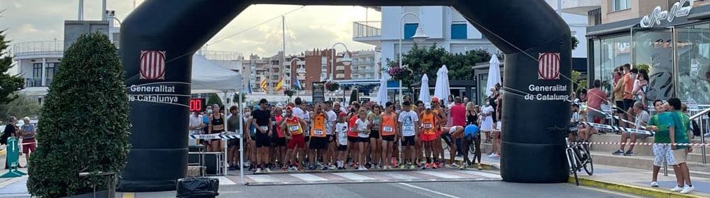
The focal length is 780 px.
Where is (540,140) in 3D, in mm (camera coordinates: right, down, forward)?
(3633, 823, 15320)

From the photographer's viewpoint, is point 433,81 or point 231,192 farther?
point 433,81

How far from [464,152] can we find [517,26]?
5.12 metres

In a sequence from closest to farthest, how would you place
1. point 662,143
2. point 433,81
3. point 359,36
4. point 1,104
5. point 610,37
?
point 662,143 < point 610,37 < point 1,104 < point 433,81 < point 359,36

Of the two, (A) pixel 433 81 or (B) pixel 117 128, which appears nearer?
(B) pixel 117 128

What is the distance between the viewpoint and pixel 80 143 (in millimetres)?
8742

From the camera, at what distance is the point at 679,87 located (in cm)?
2191

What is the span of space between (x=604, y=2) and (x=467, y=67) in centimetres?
1333

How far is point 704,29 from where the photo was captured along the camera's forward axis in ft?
70.2

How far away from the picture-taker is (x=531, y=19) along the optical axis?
1486cm

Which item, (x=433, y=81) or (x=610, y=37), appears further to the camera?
(x=433, y=81)

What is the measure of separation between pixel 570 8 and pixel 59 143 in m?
41.5

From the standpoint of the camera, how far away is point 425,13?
2340 inches

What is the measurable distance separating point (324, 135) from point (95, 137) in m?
10.6

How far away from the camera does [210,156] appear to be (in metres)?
18.2

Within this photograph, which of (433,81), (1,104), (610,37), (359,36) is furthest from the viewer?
(359,36)

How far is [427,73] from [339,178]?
3327cm

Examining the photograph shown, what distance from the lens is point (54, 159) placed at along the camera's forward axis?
8.60 metres

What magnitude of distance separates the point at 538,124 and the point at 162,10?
7420 mm

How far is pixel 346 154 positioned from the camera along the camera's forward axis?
64.1 ft

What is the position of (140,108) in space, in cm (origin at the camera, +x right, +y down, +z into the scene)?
(-380, 17, 1383)

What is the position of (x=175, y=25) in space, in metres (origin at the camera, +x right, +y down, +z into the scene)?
(-3.16, -1.29, 13.75)

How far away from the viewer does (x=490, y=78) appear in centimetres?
2527
